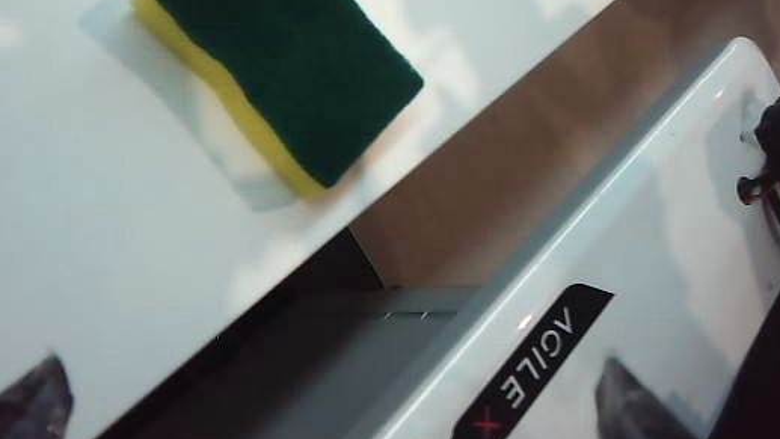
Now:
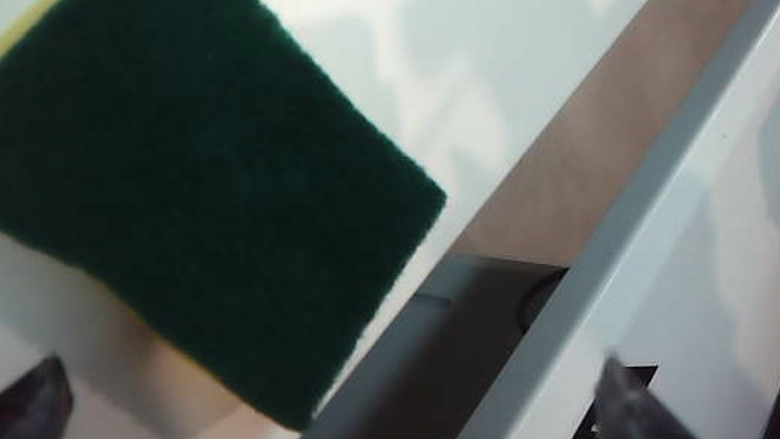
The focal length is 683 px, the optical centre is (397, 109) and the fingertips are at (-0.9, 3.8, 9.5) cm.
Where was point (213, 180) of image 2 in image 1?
[287, 38]
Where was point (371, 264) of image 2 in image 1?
[374, 108]
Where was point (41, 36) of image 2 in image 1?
out of view
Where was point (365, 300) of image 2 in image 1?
[370, 127]
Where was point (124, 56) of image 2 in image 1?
out of view
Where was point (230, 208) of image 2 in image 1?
[295, 55]
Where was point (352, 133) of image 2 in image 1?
[366, 31]
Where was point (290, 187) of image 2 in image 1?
[329, 54]
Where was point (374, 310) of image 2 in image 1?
[375, 136]
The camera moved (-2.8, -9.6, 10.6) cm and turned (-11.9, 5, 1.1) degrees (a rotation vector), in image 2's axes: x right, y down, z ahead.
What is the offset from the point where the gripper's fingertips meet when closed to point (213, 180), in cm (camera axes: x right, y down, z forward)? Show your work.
Match in image 1: (287, 38)
Lens distortion: small
Without the rotation = (287, 38) rotated by (11.9, -5, -1.1) degrees = (215, -111)
Shift in y = -111 - 180 = -291 px
Pixels from centre = -111 - 109 = -220 px
Depth = (focal length × move down - pixels from centre × move ahead) / shift = (683 × (-9.6) - (-220) × 10.6) / (-291) = (-6556.8 - (-2332)) / (-291) = -4224.8 / (-291) = 14.5 cm
Right of the camera = (x - centre x) × depth / focal length = (213 - 397) × 14.5 / 683 = -3.9 cm
Down from the camera = (y - centre y) × depth / focal length = (180 - 109) × 14.5 / 683 = 1.5 cm
Offset = (right, down, depth) - fingertips = (-3.9, 1.5, 14.5) - (-0.9, 3.8, 9.5) = (-3.0, -2.3, 5.0) cm
Would closing now pinch that exact spot? no
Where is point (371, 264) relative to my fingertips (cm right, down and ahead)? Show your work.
Match in image 1: (374, 108)
Lens distortion: small
Without the rotation = (374, 108) rotated by (11.9, -5, -1.1) degrees = (311, -36)
Shift in y = -36 - 264 = -300 px
Pixels from centre = -36 - 109 = -145 px
Depth = (focal length × move down - pixels from centre × move ahead) / shift = (683 × (-9.6) - (-145) × 10.6) / (-300) = (-6556.8 - (-1537)) / (-300) = -5019.8 / (-300) = 16.7 cm
Right of the camera = (x - centre x) × depth / focal length = (371 - 397) × 16.7 / 683 = -0.6 cm
Down from the camera = (y - centre y) × depth / focal length = (264 - 109) × 16.7 / 683 = 3.8 cm
Offset = (right, down, depth) - fingertips = (-0.6, 3.8, 16.7) - (-0.9, 3.8, 9.5) = (0.3, 0.0, 7.2) cm
Would closing now pinch that exact spot? no
